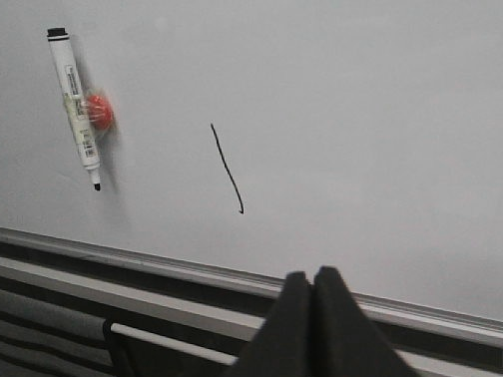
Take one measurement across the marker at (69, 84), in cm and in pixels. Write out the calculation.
Physical size ≈ 13.5 cm
Edges: (55, 28), (97, 189)
Size in pixels = sqrt((97 - 55)^2 + (189 - 28)^2) = 166 px
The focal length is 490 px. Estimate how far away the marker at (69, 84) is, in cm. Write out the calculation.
Distance = focal length * physical size / size in pixels = 490 * 13.5 / 166 = 39.8 cm
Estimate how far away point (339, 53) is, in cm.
30.6
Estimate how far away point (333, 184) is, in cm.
34.6
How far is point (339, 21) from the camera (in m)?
0.30
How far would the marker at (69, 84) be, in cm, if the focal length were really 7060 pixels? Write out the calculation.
Distance = focal length * physical size / size in pixels = 7060 * 13.5 / 166 = 574.2 cm
